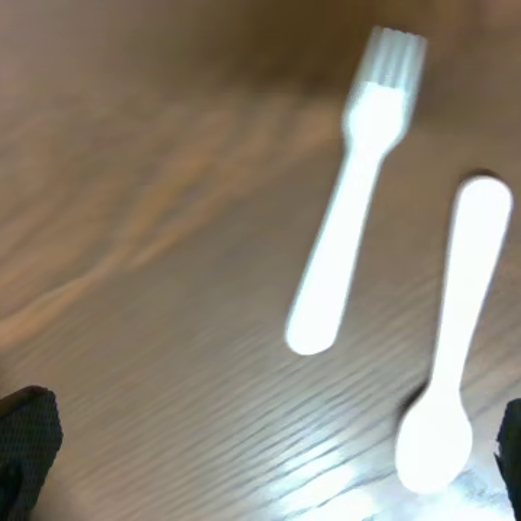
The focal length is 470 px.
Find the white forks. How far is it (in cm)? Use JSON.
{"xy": [352, 188], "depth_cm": 23.8}
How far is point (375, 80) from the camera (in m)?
0.232
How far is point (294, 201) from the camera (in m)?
0.245
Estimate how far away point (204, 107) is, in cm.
25.1
